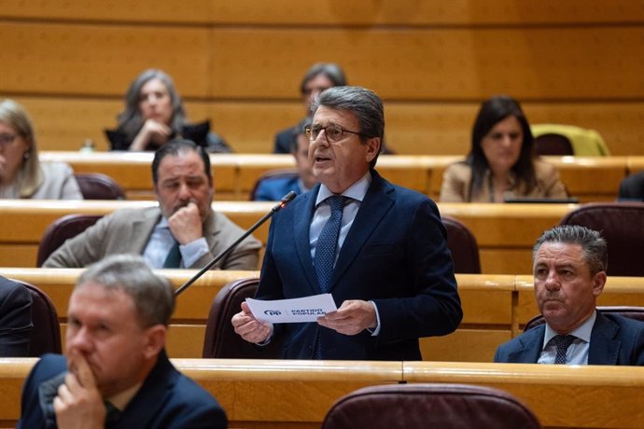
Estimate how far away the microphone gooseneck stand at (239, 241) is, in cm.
533.2
